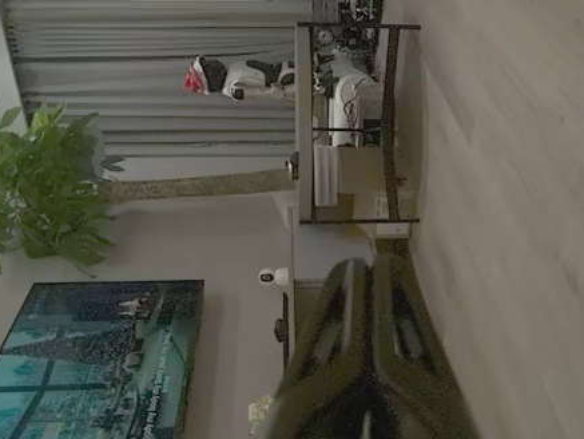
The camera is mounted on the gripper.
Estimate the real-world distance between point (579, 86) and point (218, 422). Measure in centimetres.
174.8 centimetres
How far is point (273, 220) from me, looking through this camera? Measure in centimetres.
326.0 centimetres
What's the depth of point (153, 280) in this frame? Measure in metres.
2.926 metres
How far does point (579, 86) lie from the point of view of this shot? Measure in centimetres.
108.0 centimetres
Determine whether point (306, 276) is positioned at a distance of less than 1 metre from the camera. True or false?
false
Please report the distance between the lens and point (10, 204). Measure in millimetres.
3266 millimetres
